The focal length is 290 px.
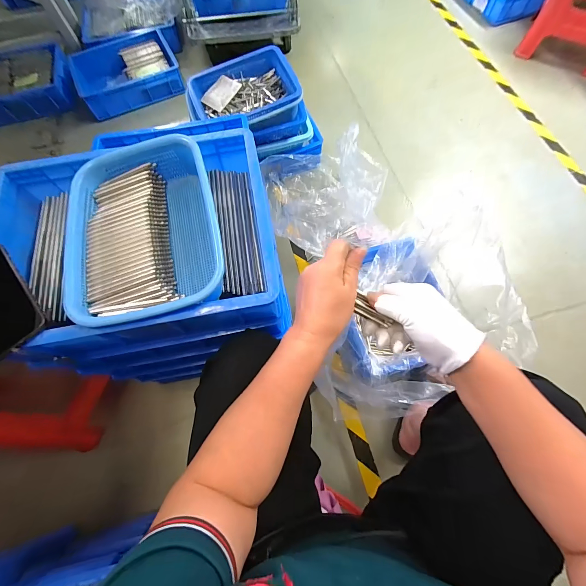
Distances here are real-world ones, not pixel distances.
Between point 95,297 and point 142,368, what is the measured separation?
301 mm

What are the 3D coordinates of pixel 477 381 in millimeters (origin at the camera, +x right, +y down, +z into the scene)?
(182, 88, 286)

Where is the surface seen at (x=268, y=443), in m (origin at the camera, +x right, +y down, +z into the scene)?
(-0.026, 0.158, 0.303)

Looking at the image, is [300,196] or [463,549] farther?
[300,196]

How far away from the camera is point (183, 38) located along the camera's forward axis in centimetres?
134.3

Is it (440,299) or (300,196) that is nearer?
(440,299)

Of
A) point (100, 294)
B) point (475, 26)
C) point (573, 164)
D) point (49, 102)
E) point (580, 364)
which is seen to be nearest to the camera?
point (100, 294)

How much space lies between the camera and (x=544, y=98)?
114.7cm

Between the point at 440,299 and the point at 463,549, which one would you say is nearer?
the point at 440,299

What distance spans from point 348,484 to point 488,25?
197.1 centimetres

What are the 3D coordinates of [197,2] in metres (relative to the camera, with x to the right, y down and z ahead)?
(-0.364, -1.108, 1.107)

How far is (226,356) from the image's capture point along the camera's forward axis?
1.316 ft

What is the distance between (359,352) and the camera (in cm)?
73.4

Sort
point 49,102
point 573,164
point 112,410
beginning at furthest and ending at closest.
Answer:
1. point 49,102
2. point 573,164
3. point 112,410

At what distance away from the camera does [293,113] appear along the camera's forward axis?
0.889m

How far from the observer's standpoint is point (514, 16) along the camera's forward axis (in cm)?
126.7

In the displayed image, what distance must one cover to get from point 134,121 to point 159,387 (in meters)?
1.239

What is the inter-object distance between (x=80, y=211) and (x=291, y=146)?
716 millimetres

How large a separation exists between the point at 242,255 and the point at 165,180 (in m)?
0.196

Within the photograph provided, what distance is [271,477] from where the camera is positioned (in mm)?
313

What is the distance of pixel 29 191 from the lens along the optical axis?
1.590 feet

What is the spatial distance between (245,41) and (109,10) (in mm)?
650

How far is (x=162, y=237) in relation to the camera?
451 mm
